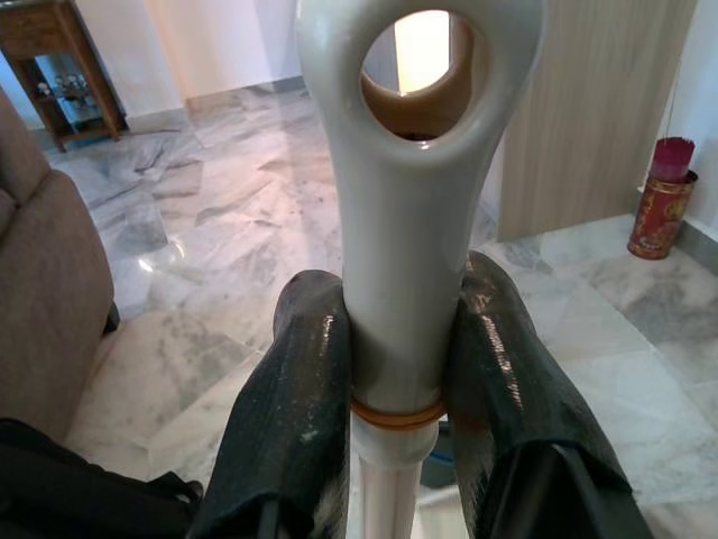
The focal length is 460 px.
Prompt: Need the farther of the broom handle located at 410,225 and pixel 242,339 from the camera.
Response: pixel 242,339

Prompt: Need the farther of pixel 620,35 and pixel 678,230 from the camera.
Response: pixel 678,230

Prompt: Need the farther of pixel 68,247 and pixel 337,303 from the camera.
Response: pixel 68,247

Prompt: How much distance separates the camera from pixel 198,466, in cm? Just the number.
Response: 89.1

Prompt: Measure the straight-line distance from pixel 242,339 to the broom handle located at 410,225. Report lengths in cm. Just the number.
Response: 114.1

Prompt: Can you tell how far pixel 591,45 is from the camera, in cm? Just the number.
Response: 100.8

